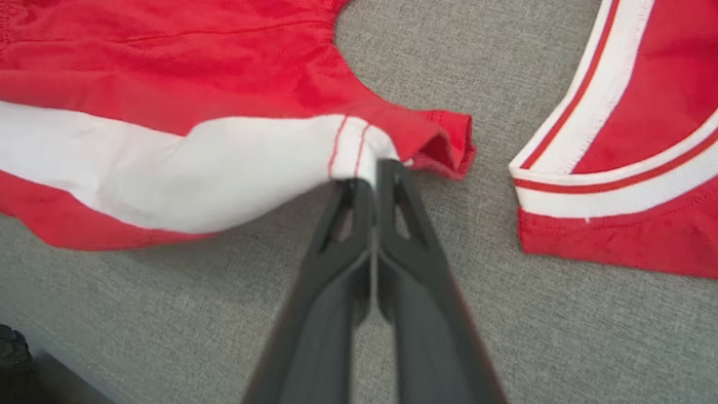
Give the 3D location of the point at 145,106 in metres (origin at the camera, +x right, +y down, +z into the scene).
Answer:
(-0.095, -0.043, 0.223)

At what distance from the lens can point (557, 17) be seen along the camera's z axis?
0.770ft

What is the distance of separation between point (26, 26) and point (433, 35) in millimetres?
235

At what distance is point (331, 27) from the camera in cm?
25.9

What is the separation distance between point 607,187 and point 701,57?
7.4cm

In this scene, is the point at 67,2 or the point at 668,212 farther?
the point at 67,2

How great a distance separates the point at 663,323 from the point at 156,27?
0.886 ft

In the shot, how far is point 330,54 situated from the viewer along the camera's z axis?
0.248m

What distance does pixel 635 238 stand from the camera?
0.198 metres

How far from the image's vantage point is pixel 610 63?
8.52 inches

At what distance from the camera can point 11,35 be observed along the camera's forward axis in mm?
281

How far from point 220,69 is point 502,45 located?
0.458 feet

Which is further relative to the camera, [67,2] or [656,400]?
[67,2]

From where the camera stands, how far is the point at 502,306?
8.41 inches

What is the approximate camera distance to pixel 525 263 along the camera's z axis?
8.44 inches

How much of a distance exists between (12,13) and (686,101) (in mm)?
358

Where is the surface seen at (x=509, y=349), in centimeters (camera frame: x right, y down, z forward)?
(5.9, 5.7, 20.9)

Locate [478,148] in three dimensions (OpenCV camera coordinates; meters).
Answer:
(0.055, -0.025, 0.229)

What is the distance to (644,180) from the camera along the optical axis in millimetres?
197

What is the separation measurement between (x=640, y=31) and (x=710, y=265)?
101mm

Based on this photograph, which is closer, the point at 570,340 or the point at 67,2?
the point at 570,340
